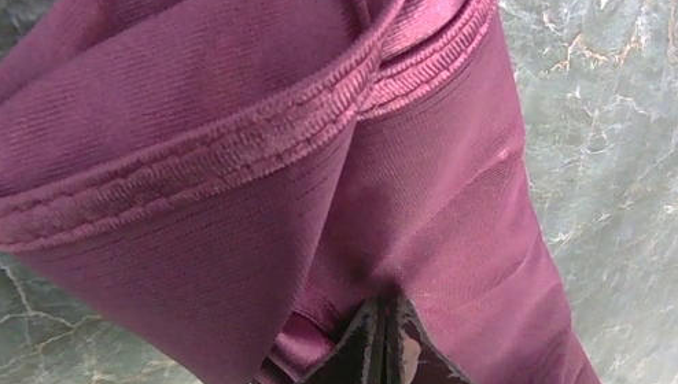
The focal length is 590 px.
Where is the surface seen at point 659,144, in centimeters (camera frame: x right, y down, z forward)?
(12.8, -1.9, 22.7)

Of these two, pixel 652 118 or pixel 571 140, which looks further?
pixel 652 118

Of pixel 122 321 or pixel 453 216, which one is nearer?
pixel 122 321

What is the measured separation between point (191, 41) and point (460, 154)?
63 millimetres

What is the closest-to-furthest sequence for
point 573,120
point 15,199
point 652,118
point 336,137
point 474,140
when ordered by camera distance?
point 15,199
point 336,137
point 474,140
point 573,120
point 652,118

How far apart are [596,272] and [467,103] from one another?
151 mm

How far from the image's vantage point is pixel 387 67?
0.106 meters

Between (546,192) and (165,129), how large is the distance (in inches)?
5.22

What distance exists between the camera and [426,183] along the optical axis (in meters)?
0.127

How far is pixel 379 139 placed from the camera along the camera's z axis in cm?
11.4

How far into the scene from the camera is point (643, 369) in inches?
13.90

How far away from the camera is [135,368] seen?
117 mm

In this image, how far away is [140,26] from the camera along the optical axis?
0.295 feet

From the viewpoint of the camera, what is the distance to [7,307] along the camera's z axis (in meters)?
0.098

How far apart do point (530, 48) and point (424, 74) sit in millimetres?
56

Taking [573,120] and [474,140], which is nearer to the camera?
[474,140]

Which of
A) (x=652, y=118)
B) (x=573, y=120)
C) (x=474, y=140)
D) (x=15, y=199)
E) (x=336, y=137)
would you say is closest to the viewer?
(x=15, y=199)

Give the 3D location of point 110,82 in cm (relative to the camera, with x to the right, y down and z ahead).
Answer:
(-3.2, -1.5, 8.8)

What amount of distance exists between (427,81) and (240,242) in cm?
4.5

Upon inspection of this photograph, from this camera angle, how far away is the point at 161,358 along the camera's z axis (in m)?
0.120

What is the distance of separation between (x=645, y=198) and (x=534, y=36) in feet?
0.413

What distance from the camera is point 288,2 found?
0.318 ft

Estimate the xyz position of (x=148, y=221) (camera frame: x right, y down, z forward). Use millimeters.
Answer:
(-29, 5, 93)
